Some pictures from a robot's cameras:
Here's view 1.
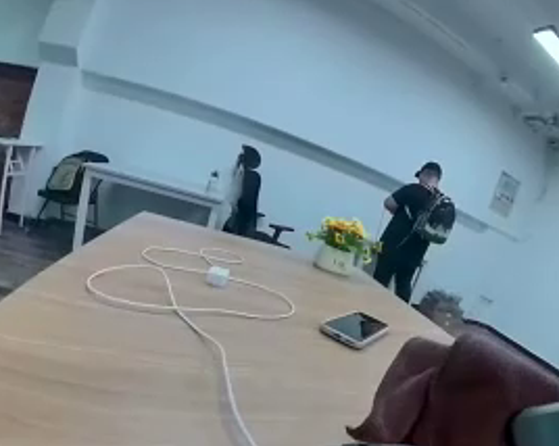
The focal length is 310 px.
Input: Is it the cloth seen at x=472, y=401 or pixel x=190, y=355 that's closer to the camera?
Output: the cloth seen at x=472, y=401
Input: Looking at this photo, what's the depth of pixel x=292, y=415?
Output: 26 centimetres
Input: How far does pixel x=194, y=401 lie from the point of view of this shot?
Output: 25 centimetres
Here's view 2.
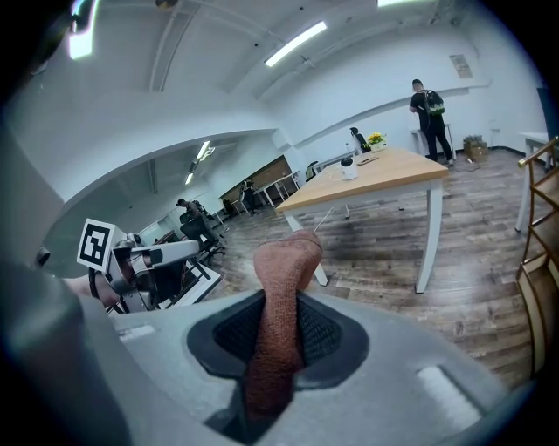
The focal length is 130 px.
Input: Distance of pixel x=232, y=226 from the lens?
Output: 492 centimetres
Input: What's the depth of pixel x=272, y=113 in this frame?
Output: 313 centimetres
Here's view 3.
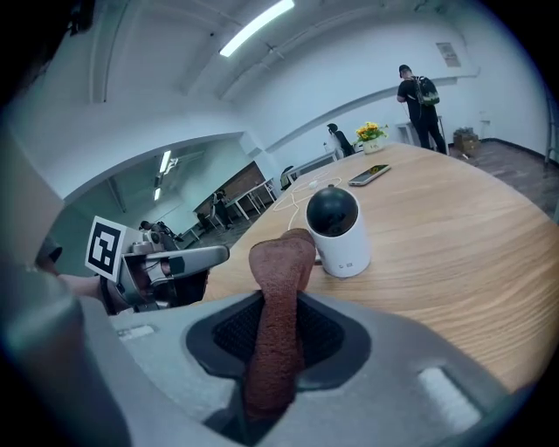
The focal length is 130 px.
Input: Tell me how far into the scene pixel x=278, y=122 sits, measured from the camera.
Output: 259 centimetres
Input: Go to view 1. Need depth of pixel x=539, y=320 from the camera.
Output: 294 centimetres
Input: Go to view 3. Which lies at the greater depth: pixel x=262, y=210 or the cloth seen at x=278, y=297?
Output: pixel x=262, y=210
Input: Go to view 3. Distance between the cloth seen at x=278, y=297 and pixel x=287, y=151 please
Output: 348 centimetres
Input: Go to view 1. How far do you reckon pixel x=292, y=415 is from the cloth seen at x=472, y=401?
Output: 19 centimetres
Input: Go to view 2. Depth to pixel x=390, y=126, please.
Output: 207 centimetres
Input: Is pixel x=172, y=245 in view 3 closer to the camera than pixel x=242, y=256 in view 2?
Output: no
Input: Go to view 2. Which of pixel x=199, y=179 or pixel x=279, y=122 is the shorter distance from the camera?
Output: pixel x=279, y=122
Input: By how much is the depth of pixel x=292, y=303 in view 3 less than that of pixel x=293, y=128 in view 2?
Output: 312 centimetres
